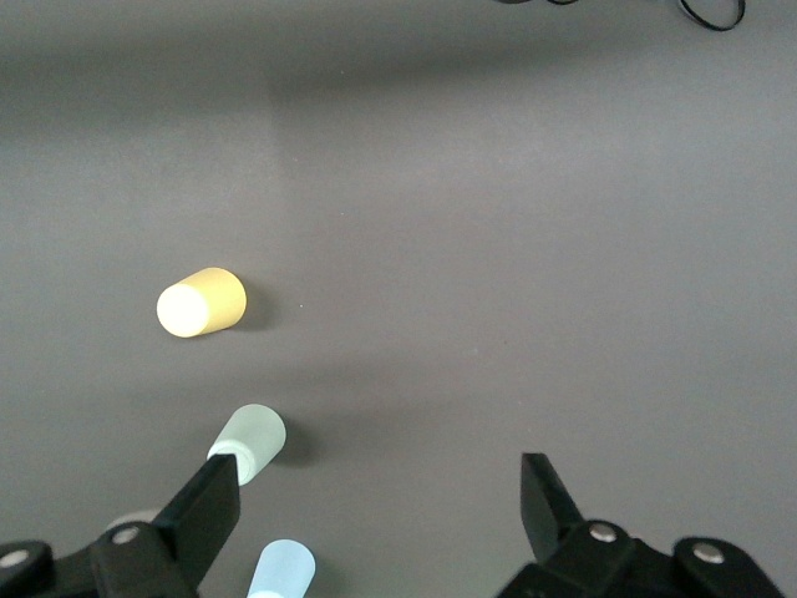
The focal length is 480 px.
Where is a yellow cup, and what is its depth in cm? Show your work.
Position in the image: (206, 304)
Endpoints: (157, 315), (244, 290)
Size in the image = √((244 − 157)² + (315 − 290)²) = 91 px
True size ≈ 10.4 cm
Depth = focal length × true size / size in the image = 480 × 10.4 / 91 = 54.9 cm
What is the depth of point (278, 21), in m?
0.532
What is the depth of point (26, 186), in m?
0.574
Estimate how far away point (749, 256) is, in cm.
55.4
